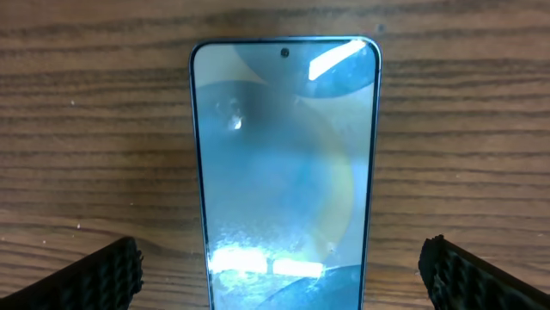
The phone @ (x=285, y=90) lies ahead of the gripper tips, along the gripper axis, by 4.0 cm.
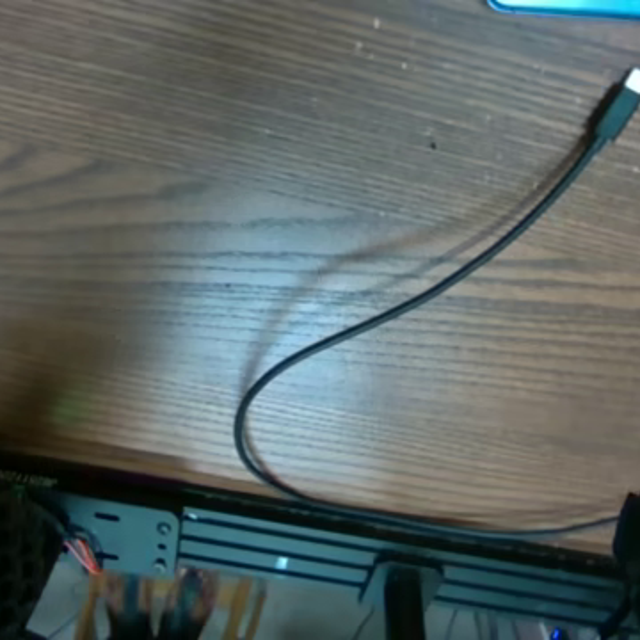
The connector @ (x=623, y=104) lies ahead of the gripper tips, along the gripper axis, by 17.6 cm.
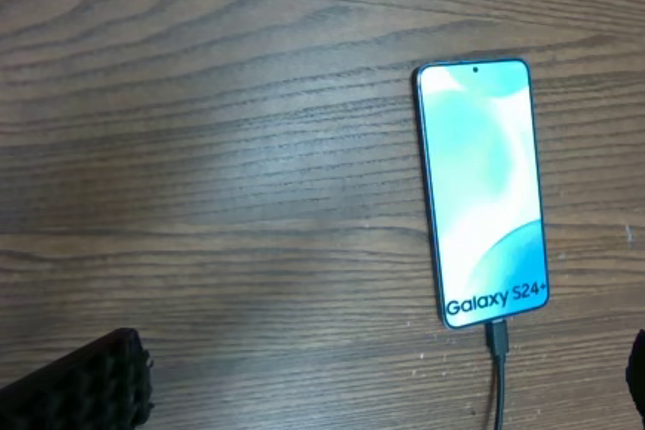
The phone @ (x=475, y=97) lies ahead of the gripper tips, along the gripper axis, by 20.5 cm.
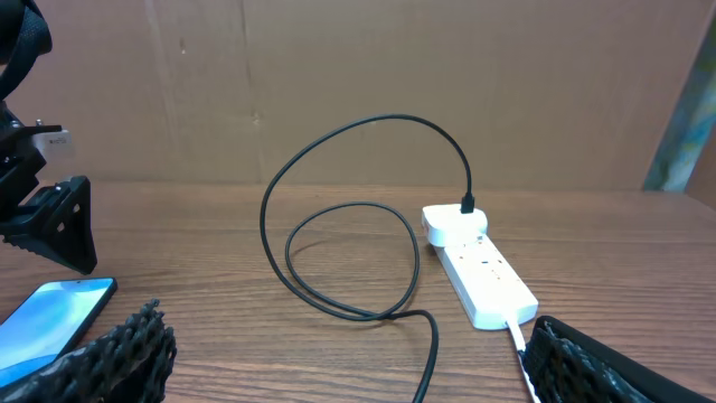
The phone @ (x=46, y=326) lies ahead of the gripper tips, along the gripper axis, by 17.4 cm.
